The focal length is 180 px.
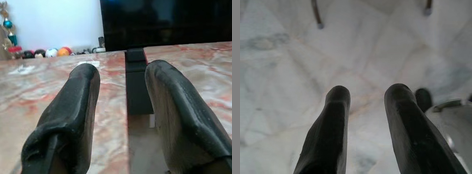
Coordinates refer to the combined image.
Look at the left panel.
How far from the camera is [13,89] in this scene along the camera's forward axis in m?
0.587

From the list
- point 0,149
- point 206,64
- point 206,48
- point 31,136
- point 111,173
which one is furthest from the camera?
point 206,48

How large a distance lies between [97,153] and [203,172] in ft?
0.811

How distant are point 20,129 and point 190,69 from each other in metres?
0.511

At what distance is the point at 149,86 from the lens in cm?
10.1

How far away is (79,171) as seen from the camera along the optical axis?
0.071 meters

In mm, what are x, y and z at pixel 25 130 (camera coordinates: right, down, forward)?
(-188, 92, 366)

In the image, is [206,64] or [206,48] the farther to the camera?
[206,48]

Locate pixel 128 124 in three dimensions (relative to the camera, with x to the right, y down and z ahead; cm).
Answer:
(2.4, 7.8, 36.0)

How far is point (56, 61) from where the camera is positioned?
876 mm

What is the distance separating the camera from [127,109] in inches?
16.37

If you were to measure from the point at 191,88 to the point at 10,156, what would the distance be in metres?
0.336

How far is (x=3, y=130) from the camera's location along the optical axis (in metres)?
0.375

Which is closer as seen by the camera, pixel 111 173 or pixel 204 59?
pixel 111 173

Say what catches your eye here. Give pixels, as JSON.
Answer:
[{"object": "screen", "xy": [175, 13]}]

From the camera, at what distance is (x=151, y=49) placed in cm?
87.0

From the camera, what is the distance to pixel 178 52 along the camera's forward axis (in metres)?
0.802

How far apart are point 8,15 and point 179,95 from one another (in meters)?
1.694
